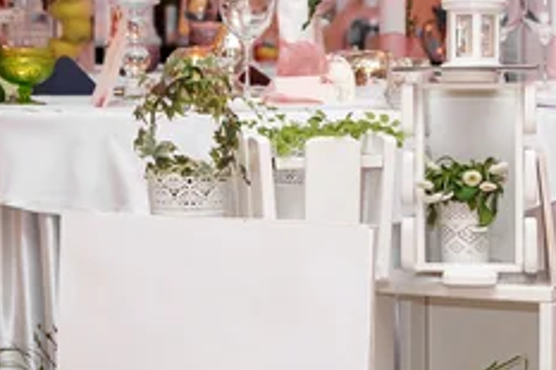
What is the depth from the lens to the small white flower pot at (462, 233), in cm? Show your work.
Opposite edges: (461, 202), (461, 264)
Physical size across the line of sight ≈ 10.1 cm
Size in the image = 264 - 202 = 62 px
Focal length ≈ 2120 px
Distance from the camera = focal length * physical size / size in the image = 2120 * 10.1 / 62 = 345.4 cm
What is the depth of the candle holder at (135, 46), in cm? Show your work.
Opposite edges: (143, 5), (133, 100)
Physical size across the line of sight ≈ 18.7 cm
Size in the image = sqrt((143 - 133)^2 + (100 - 5)^2) = 96 px
Distance from the camera = focal length * physical size / size in the image = 2120 * 18.7 / 96 = 413.0 cm
